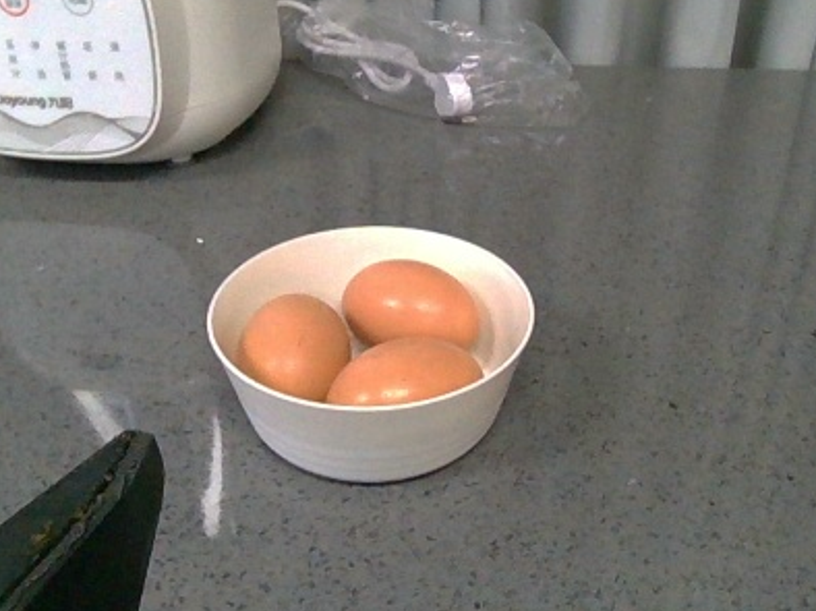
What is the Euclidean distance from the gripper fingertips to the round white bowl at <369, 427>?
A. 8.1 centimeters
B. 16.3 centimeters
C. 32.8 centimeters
B.
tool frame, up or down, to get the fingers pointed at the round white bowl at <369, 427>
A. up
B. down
B.
